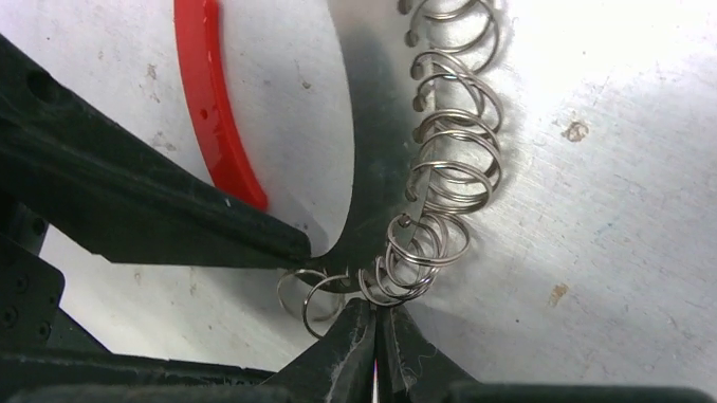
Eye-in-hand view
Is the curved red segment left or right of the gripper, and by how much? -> Left by 0.045 m.
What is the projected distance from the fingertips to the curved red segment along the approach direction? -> Around 0.039 m.
